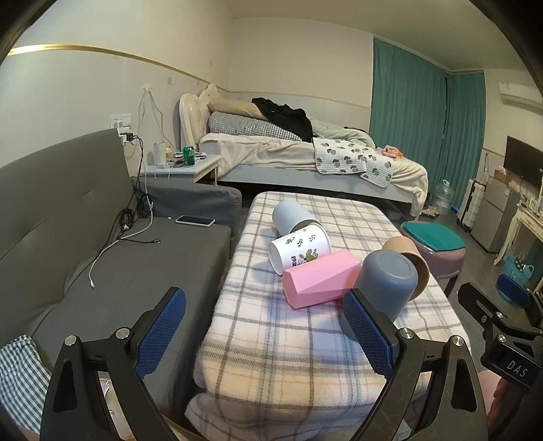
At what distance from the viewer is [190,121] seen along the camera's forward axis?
4.415 feet

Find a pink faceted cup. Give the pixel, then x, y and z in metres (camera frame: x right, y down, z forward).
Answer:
[319, 278], at (0.067, 0.055, 0.239)

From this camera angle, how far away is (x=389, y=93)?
86.06 inches

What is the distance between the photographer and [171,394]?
11.08 inches

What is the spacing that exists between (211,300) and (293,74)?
2.952 meters

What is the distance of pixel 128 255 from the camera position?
0.620m

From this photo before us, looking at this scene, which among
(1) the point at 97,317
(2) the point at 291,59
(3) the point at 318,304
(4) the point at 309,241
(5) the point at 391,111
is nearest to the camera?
(3) the point at 318,304

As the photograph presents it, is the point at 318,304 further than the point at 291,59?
No

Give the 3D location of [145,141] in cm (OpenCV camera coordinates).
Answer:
(-70.9, -54.2, 102.3)

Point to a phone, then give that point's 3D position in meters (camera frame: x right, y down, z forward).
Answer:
[195,221], at (-0.283, -0.045, 0.842)

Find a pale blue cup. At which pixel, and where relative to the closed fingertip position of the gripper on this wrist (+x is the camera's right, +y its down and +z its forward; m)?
(292, 217), offset (0.050, -0.060, 0.224)

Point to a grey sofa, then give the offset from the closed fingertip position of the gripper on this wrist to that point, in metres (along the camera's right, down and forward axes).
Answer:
(85,237), offset (-0.621, -0.015, 0.402)

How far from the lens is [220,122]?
155.6 cm

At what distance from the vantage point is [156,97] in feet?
3.273

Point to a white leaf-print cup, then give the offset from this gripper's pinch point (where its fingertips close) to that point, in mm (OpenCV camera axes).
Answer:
(300,248), offset (53, -12, 163)

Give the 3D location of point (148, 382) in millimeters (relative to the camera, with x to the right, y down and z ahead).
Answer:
(-215, 280, 271)

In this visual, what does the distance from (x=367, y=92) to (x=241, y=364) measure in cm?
335.3

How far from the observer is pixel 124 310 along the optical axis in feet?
1.403

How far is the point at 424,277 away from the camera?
22.9cm

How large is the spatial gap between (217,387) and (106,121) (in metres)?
1.084

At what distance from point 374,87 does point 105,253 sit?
11.445 feet

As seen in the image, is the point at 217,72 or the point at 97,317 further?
the point at 217,72
